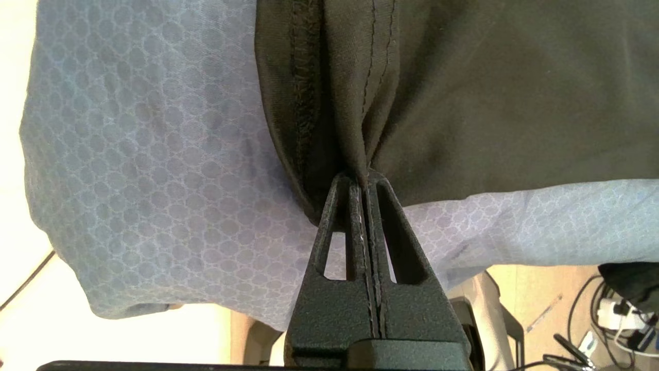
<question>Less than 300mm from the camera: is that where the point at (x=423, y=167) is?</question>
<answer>yes</answer>
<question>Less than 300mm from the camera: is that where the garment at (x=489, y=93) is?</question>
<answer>yes</answer>
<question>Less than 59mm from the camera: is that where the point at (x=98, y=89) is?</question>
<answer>no</answer>
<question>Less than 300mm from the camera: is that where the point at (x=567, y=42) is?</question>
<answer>yes</answer>
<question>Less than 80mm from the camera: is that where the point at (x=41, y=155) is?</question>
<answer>no</answer>
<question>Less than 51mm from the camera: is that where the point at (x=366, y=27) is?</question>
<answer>no</answer>
